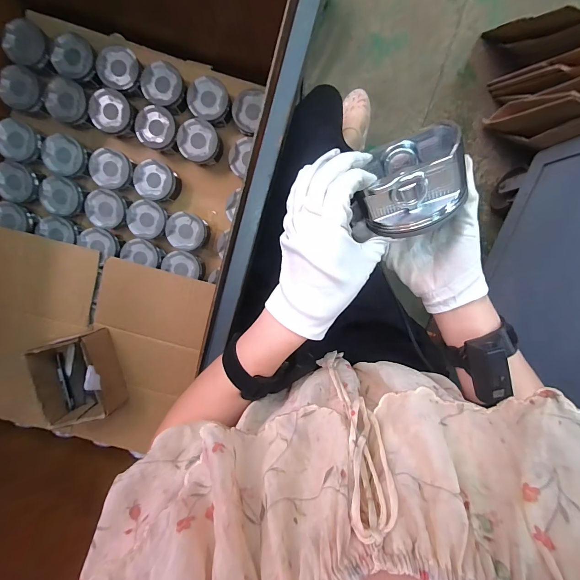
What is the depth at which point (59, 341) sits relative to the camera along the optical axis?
694 mm

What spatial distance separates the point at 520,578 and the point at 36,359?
2.859 ft

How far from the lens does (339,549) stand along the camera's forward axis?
6.71 inches

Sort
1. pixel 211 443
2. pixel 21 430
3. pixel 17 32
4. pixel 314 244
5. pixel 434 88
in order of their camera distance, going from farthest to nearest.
1. pixel 434 88
2. pixel 21 430
3. pixel 17 32
4. pixel 314 244
5. pixel 211 443

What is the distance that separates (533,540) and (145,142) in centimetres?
86.4

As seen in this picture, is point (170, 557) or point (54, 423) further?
point (54, 423)

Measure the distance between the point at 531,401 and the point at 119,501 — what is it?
0.32m

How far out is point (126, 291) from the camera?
745mm

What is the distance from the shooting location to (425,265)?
12.72 inches

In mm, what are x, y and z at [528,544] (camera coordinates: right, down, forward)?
(132, 141, 166)

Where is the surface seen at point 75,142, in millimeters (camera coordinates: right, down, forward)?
(-494, -341, 689)

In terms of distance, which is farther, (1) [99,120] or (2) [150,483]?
(1) [99,120]

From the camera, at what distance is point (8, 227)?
0.73 m

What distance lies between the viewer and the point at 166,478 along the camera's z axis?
0.26m

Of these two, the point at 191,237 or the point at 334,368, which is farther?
the point at 191,237

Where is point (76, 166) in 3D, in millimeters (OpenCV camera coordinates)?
(-511, -296, 716)

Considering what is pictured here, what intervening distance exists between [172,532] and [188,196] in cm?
72.9

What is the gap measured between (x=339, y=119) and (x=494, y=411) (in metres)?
0.58

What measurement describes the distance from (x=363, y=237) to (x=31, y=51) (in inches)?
34.63

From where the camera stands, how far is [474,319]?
1.064ft

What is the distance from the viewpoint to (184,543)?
0.564 feet

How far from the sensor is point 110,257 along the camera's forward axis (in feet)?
2.39

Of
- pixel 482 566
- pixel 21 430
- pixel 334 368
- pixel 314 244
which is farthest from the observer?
pixel 21 430
